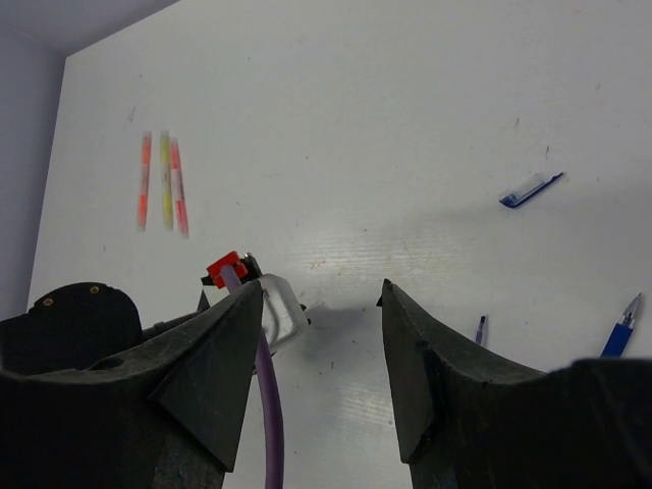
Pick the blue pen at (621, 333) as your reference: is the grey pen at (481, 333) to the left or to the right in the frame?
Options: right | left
left
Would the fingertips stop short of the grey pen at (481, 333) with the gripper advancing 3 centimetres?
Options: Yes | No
Yes
